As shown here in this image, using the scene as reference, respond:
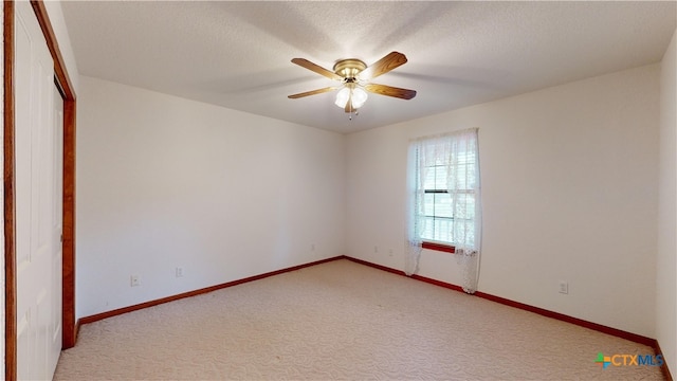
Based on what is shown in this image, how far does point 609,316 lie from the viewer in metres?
2.66

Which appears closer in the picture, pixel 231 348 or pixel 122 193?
pixel 231 348

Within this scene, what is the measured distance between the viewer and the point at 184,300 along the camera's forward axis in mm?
3363

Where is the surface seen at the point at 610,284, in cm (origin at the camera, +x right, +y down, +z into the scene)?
(246, 85, 266)

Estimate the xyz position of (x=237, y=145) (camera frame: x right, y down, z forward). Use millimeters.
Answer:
(-1341, -597, 3916)

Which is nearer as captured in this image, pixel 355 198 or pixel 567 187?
pixel 567 187

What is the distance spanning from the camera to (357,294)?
141 inches

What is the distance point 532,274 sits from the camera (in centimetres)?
314

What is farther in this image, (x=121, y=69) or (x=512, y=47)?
(x=121, y=69)

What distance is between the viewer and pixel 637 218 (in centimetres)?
254

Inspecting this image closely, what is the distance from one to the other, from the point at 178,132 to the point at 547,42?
142 inches

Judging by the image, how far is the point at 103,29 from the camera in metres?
1.99

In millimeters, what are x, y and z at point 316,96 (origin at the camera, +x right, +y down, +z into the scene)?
(-242, -1045, 3293)

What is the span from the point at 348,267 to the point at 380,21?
3.75 m

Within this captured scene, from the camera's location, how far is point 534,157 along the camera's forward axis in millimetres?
3148

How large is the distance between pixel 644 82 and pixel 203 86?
13.1 ft

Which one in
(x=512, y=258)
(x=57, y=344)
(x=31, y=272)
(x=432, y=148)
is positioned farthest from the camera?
(x=432, y=148)

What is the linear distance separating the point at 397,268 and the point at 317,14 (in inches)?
144

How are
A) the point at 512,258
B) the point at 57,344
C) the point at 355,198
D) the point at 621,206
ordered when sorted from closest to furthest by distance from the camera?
the point at 57,344, the point at 621,206, the point at 512,258, the point at 355,198

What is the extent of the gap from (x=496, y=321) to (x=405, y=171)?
2237 millimetres

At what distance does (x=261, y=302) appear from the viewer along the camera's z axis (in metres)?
3.32

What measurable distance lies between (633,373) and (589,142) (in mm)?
1899

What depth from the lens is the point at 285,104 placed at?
3600 mm
